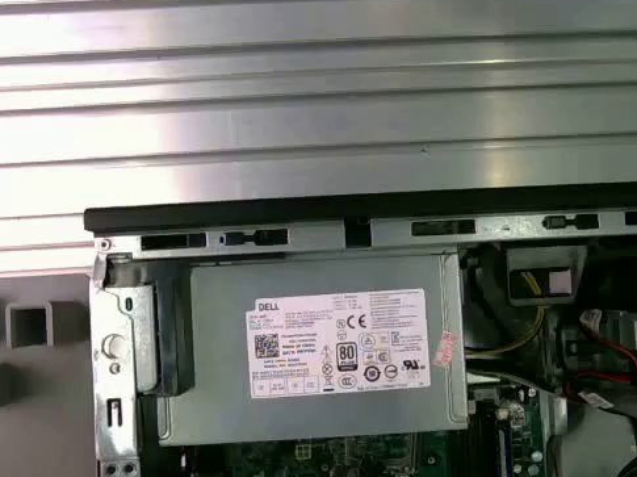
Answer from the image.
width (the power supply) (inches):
3.0
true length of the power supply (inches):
4.5
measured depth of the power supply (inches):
8.8
